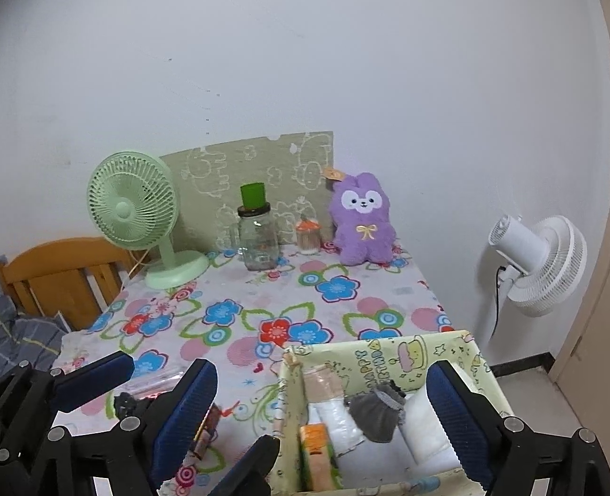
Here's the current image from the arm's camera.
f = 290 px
The vector from the purple plush bunny near x=363, y=221 to the grey sock near x=373, y=414 has a length of 433 millimeters.
Compared with the orange carton near x=316, y=452, pixel x=410, y=287 is farther from the lens by 327 millimeters.
The vector from the small orange-lidded jar near x=308, y=237 to the green desk fan near x=139, y=216 has a length of 375 millimeters.
The camera is separated from the green lid near x=253, y=195 by 587 millimeters.
Judging by eye, pixel x=457, y=342 is 262 millimeters from the camera.
The camera's distance to the pale yellow-green fabric storage box near x=370, y=495 comes out to 129 millimeters.
Of the two, the green desk fan near x=139, y=216 and the grey sock near x=373, y=414, the one nearest the camera is the grey sock.
The distance from the camera to pixel x=77, y=213 is 716 millimeters.
